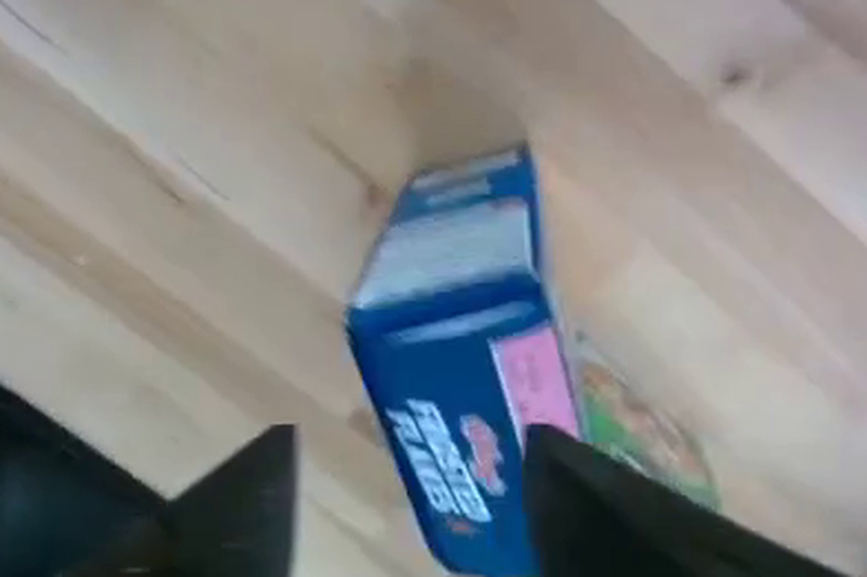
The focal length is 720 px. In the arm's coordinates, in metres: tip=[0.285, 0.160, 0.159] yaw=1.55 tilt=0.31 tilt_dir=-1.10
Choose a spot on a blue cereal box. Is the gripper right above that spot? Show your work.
Blue cereal box: pixel (454, 323)
Going straight down, the gripper lands at: (464, 350)
Gap right in the image ≈ -0.002 m
Gap up in the image ≈ 0.005 m
Image right, in the arm's axes = (cos(yaw), sin(yaw)) = (cos(1.55), sin(1.55)) = (0.021, 1.000)
Image up, in the arm's axes = (-sin(yaw), cos(yaw)) = (-1.000, 0.021)
Move = gap right × image right + gap up × image up = -0.002 × (0.021, 1.000) + 0.005 × (-1.000, 0.021) = (-0.005, -0.002) m
Target = tip + move = (0.285, 0.160) + (-0.005, -0.002) = (0.280, 0.158) m
Distance to move = √((-0.005)² + (-0.002)²) = 0.005 m
Lined up (within 0.02 m)? 0.005 < 0.02, so yes
